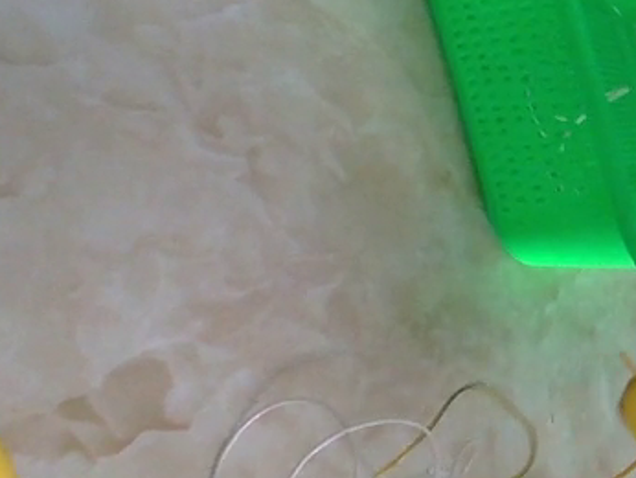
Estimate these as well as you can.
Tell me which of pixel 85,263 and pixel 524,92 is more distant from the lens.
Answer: pixel 524,92
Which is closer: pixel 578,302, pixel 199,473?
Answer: pixel 199,473
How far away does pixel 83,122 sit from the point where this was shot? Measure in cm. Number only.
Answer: 24.8
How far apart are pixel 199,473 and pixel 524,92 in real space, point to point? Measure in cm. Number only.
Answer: 23.8
